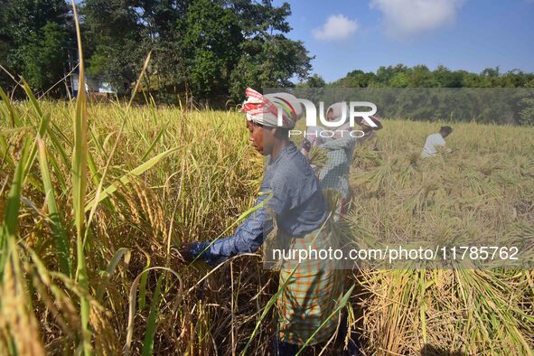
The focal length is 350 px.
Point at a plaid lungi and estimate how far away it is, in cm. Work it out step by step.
Position in the image: (309, 294)
Edges: (302, 343), (318, 229)
Size in the image = sqrt((318 - 302)^2 + (343 - 229)^2) = 115 px
Real size ≈ 54.3 cm
Distance from the camera = focal length * real size / size in the image = 350 * 54.3 / 115 = 165.3 cm
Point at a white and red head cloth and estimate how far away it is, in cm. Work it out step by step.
Position in the image: (271, 108)
Edges: (243, 104), (302, 114)
Size in the image = sqrt((302 - 243)^2 + (114 - 104)^2) = 60 px
Real size ≈ 27.0 cm
Distance from the camera = focal length * real size / size in the image = 350 * 27.0 / 60 = 157.5 cm
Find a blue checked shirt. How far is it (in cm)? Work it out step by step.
Position in the image: (285, 206)
Edges: (210, 264), (313, 175)
Size in the image = sqrt((313 - 210)^2 + (264 - 175)^2) = 136 px
Real size ≈ 58.9 cm
Distance from the camera = focal length * real size / size in the image = 350 * 58.9 / 136 = 151.6 cm
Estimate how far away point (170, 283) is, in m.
1.363
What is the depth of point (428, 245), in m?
2.089
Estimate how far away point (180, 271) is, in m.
1.369
